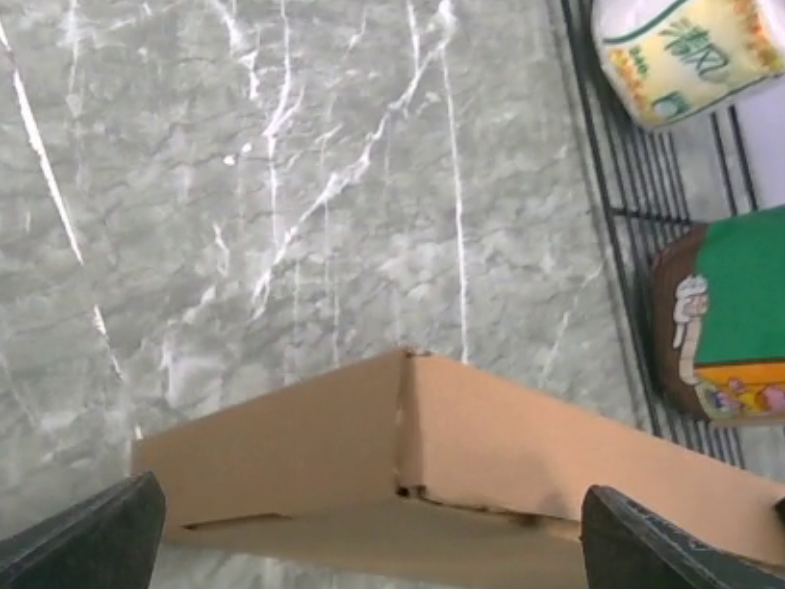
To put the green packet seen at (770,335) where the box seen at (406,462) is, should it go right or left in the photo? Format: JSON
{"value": "left"}
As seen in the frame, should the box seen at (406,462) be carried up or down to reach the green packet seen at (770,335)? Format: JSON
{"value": "up"}
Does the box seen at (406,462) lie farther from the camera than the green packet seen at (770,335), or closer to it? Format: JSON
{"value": "closer"}
